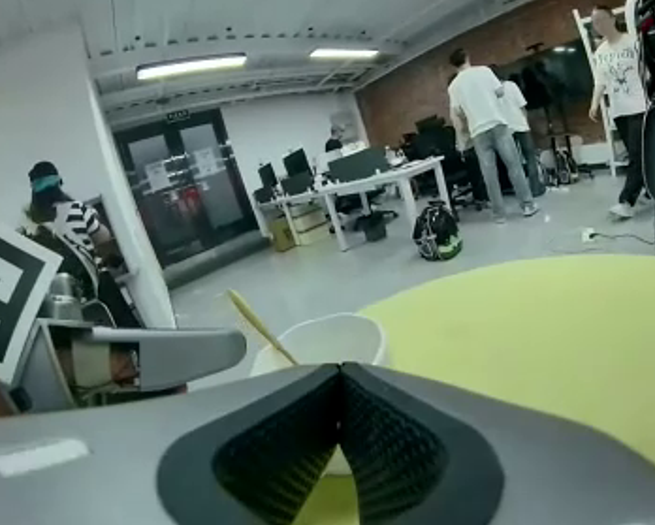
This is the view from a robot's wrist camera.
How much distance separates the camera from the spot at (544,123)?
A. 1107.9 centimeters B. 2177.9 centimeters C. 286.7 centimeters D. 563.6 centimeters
C.

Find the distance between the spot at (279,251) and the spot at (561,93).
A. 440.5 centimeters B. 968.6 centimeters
A.

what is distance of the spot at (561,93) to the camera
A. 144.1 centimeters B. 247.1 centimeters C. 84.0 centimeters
B.

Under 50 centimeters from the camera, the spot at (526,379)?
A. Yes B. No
A.

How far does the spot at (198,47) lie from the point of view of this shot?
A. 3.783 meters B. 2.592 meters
B.

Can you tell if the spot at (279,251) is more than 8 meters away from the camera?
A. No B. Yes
A.

